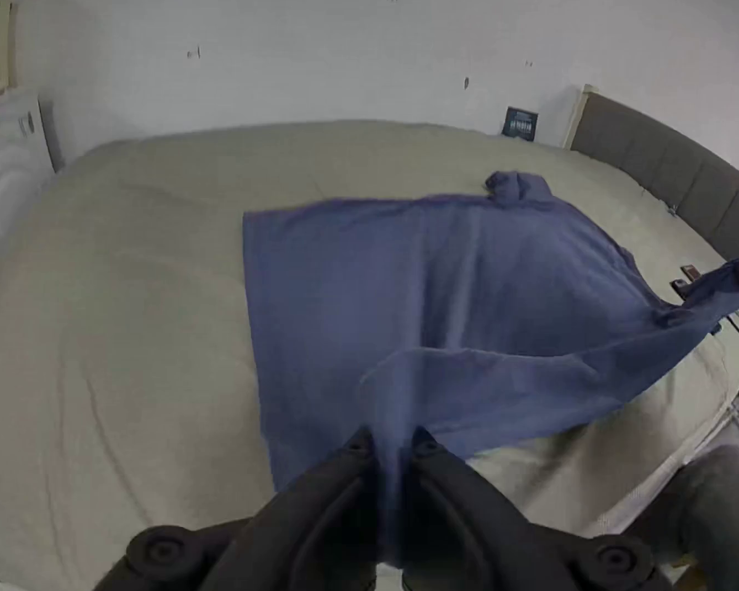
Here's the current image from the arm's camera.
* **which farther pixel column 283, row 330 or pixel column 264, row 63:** pixel column 264, row 63
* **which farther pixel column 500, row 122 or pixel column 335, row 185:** pixel column 500, row 122
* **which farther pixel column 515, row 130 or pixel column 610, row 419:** pixel column 515, row 130
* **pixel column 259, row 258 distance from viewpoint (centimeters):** 35.8
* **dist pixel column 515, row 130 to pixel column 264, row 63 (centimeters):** 104.2
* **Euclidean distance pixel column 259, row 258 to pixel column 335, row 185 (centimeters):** 23.9
